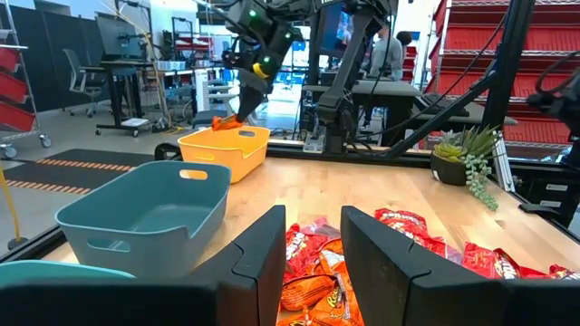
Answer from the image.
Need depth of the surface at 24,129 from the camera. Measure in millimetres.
2963
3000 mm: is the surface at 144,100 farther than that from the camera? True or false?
true
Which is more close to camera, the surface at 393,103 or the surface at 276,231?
surface at 276,231
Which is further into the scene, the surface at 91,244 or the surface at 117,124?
surface at 117,124
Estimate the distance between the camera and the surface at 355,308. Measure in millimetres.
272
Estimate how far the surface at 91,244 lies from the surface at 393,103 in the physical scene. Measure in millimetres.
1084
